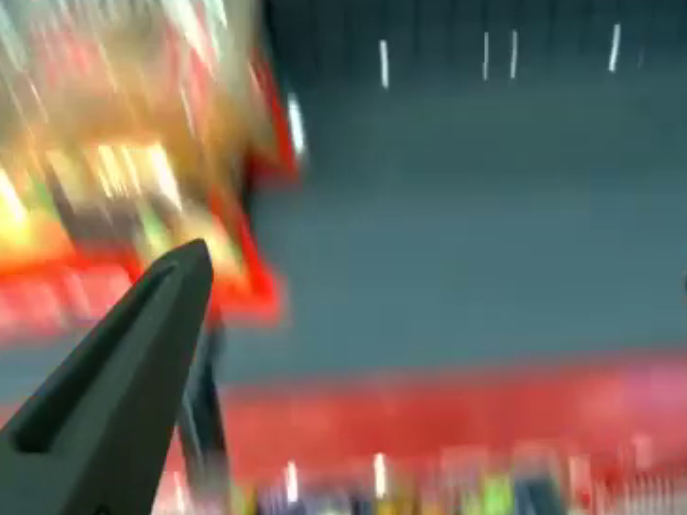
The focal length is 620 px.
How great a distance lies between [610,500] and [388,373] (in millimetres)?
433

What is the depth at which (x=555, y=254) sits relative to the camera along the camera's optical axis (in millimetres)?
286

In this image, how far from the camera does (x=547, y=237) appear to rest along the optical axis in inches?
11.72

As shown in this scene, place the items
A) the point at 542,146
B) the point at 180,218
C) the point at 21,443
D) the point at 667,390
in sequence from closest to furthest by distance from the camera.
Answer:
the point at 21,443, the point at 667,390, the point at 180,218, the point at 542,146

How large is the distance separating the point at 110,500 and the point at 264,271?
200 mm

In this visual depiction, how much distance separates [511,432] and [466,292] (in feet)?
0.214

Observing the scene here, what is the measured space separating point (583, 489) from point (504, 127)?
1.229ft

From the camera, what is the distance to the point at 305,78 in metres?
0.475

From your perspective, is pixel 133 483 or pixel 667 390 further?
pixel 667 390

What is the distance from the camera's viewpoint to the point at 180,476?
0.252 meters

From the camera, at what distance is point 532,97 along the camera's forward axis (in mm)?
426

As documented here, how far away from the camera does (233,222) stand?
11.38 inches

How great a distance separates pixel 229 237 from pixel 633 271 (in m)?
0.181

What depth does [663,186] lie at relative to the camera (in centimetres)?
32.2

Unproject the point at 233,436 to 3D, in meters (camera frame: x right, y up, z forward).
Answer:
(-0.042, -0.070, 0.243)

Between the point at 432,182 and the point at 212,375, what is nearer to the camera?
the point at 212,375

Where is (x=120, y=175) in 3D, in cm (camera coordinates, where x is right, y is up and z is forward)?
(-9.3, 3.4, 27.5)

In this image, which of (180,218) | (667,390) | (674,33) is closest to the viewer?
(667,390)

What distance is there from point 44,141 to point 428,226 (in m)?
0.178

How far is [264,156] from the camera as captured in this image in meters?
0.381

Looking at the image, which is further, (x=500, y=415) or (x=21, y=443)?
(x=500, y=415)

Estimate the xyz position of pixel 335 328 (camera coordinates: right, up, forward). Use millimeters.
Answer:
(-2, -30, 262)

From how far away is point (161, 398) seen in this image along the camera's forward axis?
0.104 m
